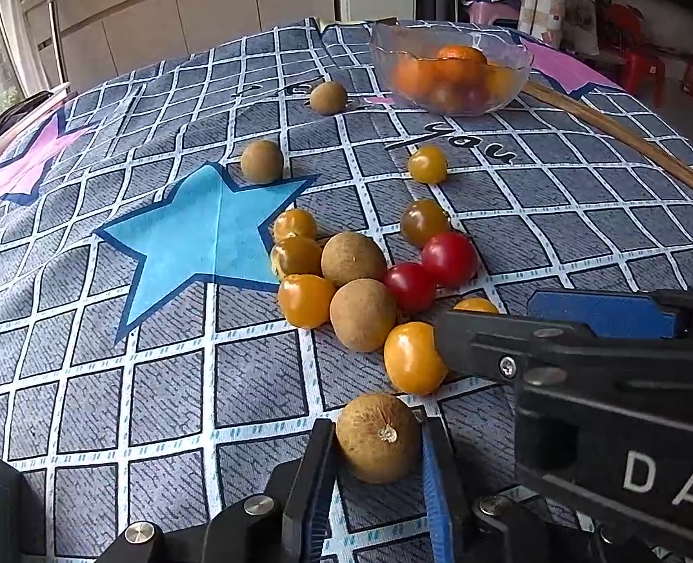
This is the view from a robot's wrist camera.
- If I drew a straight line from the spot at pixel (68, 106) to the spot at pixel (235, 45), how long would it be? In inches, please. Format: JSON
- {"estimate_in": 9.1}
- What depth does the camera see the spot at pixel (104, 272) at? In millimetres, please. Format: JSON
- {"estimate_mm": 189}
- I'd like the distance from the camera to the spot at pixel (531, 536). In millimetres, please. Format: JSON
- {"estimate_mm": 59}
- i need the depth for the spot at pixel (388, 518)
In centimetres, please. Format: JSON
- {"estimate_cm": 10.6}
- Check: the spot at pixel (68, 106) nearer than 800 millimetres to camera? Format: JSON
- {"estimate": true}
